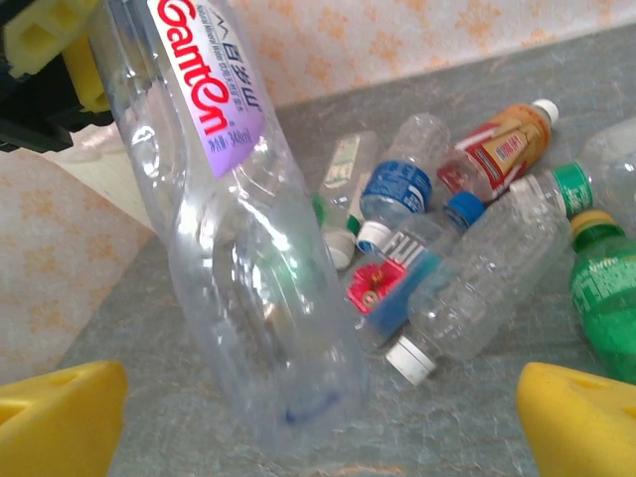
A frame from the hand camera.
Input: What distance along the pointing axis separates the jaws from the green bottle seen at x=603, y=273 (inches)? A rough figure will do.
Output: 5 inches.
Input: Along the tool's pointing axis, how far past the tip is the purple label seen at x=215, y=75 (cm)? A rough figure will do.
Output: 6 centimetres.
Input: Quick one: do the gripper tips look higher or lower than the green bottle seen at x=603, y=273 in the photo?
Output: Lower.
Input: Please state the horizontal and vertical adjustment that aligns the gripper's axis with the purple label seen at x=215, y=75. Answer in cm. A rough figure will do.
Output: Left: 3 centimetres and up: 6 centimetres.
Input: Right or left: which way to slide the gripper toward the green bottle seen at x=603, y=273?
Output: Right.
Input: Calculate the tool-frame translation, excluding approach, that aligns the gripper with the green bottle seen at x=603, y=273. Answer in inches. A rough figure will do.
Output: Right: 7 inches and down: 2 inches.
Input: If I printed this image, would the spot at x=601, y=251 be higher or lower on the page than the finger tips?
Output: Higher.
